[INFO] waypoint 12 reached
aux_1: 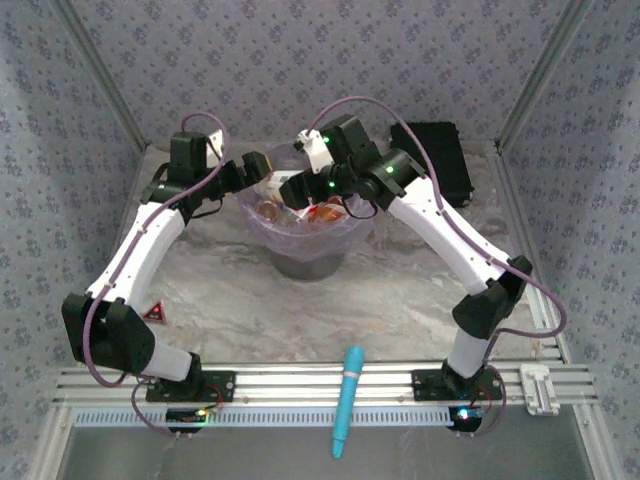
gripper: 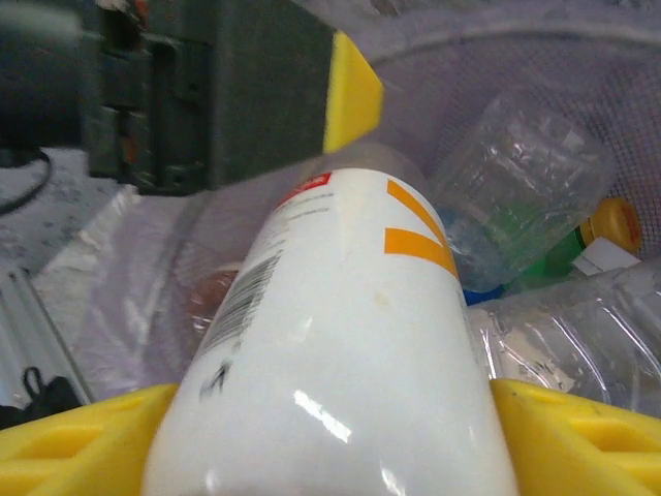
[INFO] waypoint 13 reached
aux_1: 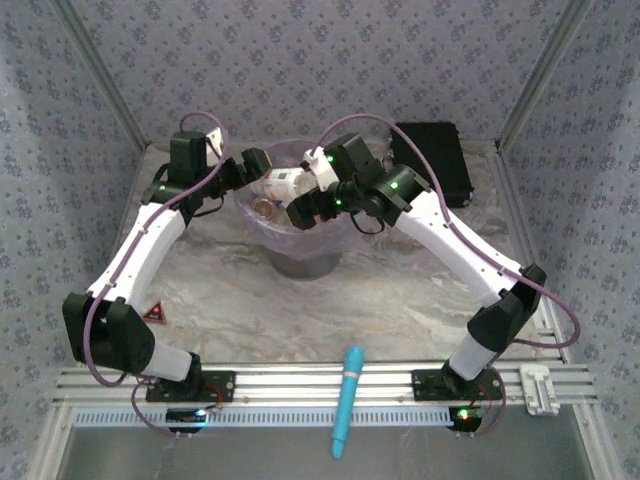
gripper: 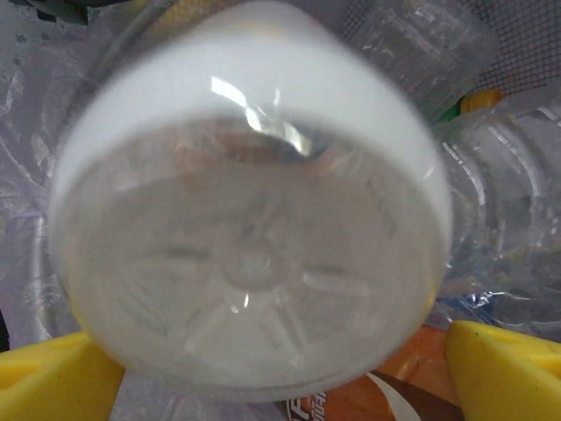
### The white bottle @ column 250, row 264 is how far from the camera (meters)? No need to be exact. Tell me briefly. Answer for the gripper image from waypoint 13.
Close to 0.06 m.

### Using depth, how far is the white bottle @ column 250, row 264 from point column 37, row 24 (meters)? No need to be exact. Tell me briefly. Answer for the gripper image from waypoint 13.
Around 0.63 m, point to point.

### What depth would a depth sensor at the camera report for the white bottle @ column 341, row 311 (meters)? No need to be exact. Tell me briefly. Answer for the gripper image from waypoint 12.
Close to 0.08 m.

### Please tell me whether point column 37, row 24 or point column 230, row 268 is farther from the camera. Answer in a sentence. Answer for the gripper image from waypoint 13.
Point column 37, row 24 is more distant.

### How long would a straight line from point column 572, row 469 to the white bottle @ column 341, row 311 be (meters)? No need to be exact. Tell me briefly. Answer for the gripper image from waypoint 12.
About 0.04 m.

